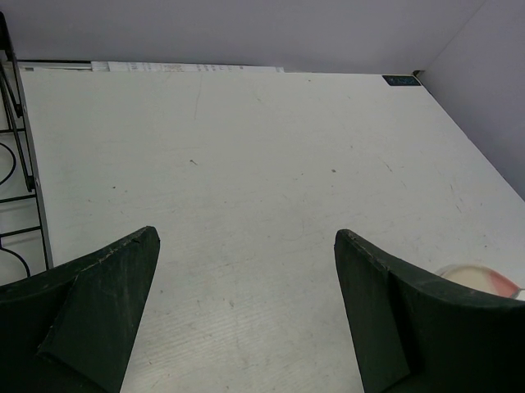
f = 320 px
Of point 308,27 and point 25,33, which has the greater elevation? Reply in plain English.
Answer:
Point 308,27 is higher.
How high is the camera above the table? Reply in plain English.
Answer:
It's 12.5 inches up.
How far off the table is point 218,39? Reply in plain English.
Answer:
It's 1.2 inches up.
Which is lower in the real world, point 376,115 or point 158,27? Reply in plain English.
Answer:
Point 376,115 is lower.
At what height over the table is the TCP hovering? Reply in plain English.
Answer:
The tips are 7.4 inches up.
